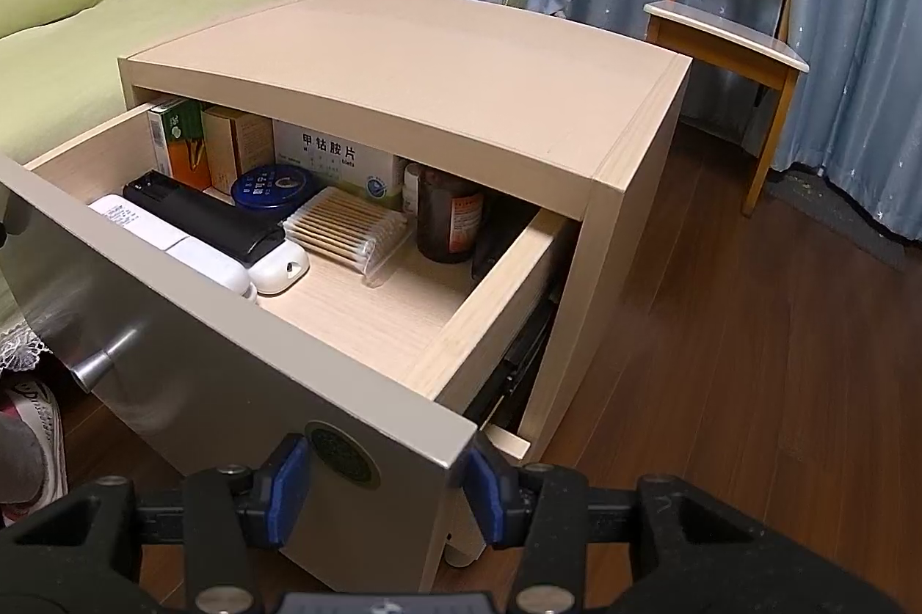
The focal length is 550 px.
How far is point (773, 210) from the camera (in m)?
1.122
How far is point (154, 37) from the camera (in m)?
0.632
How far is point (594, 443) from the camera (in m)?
0.659
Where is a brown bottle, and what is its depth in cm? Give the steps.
Pixel: (449, 199)
Edge pixels: (418, 213), (481, 218)
Apparent size = √((481 − 418)² + (218 − 213)²) = 63 px
Real size ≈ 4.1 cm
Distance = focal length × real size ÷ apparent size = 550 × 4.1 ÷ 63 = 35.8 cm
